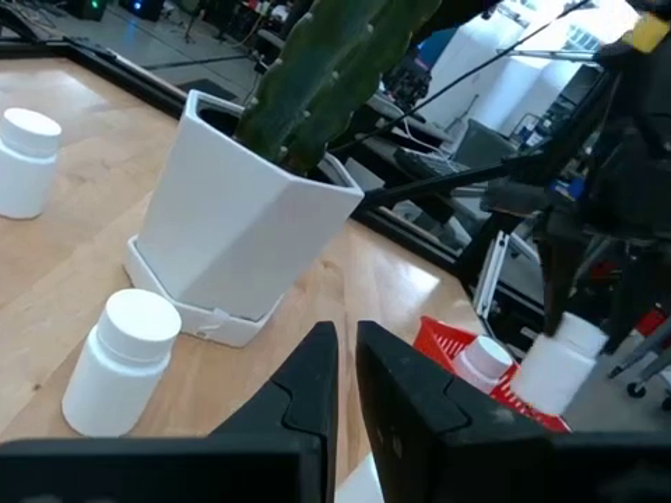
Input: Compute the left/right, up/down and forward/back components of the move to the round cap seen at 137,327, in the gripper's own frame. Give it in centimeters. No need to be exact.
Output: Using the gripper's own axes, the move from the fingertips to the round cap seen at 137,327 is 8 centimeters left, 4 centimeters down and 8 centimeters forward.
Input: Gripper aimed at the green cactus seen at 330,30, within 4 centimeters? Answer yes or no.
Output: No
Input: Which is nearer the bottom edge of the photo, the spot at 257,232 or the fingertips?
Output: The fingertips are nearer the bottom of the photo than the spot at 257,232.
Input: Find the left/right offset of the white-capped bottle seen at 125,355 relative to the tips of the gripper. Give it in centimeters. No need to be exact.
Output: Centering the tool tip on the white-capped bottle seen at 125,355 calls for a sideways translation of 9 centimeters left.
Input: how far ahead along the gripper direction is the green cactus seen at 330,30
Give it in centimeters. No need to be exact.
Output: The remaining forward travel before the fingers are even with the green cactus seen at 330,30 is 20 centimeters.
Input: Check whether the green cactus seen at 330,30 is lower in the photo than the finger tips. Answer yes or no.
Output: No.
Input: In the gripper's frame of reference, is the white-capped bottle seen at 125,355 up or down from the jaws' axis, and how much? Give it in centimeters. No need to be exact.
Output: For the arm to point straight at the white-capped bottle seen at 125,355, its up/down shift in the end effector's frame is 6 centimeters down.
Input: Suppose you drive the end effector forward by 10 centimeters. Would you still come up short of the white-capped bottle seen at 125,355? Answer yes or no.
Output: No
